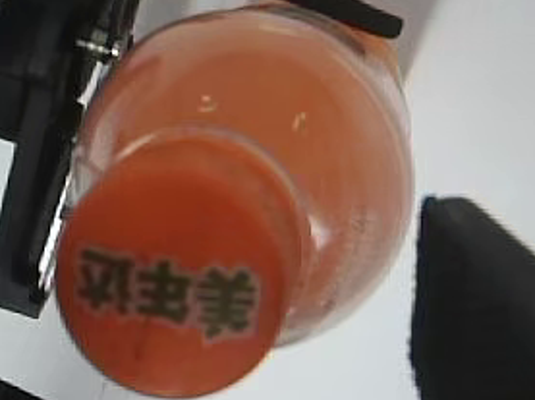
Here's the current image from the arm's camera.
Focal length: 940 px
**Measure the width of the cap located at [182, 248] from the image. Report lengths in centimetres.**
about 3 centimetres

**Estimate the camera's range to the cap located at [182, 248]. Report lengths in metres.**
about 0.11 metres

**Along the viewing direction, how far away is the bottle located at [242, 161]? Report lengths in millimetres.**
about 116 millimetres

